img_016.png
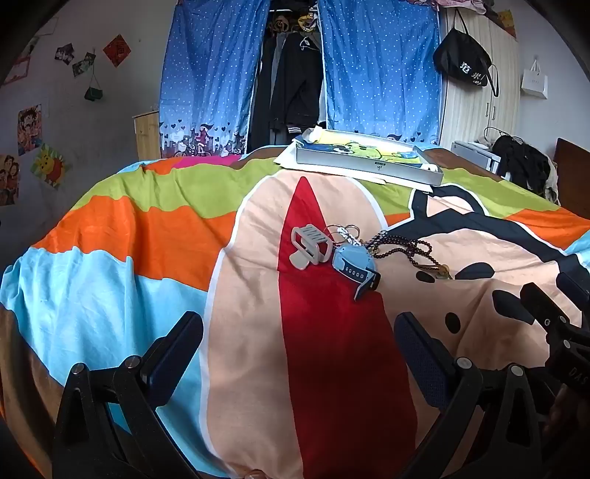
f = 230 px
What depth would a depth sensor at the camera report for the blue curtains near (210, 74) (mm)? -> 902 millimeters
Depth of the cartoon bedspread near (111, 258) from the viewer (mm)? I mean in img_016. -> 245 millimeters
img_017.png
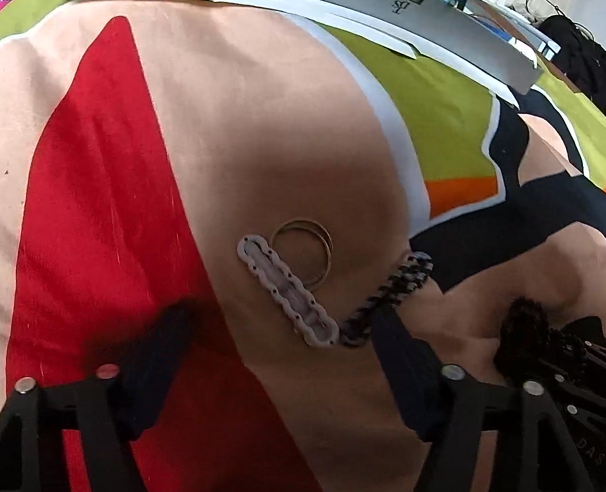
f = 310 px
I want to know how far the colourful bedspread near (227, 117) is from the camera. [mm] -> 123 millimeters
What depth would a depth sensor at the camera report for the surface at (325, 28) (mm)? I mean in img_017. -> 134 millimeters
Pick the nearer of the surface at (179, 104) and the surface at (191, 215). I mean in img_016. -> The surface at (191, 215)
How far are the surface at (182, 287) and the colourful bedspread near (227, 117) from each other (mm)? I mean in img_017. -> 74 millimeters
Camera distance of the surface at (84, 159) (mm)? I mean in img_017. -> 96 millimeters
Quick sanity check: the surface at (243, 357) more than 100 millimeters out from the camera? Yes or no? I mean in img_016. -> Yes
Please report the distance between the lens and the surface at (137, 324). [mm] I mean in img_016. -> 183 millimeters
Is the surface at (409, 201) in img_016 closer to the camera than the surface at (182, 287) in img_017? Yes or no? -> No
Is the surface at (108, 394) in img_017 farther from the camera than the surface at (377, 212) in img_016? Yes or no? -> No
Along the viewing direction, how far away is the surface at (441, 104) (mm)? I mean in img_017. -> 153 millimeters
